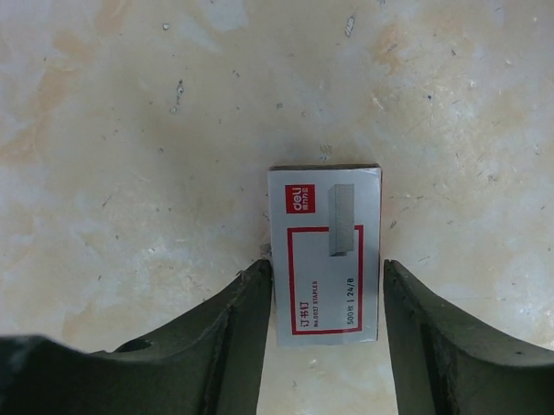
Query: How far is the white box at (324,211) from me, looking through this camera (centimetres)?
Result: 13.7
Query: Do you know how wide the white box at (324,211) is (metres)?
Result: 0.038
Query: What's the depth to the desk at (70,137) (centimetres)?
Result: 13.4
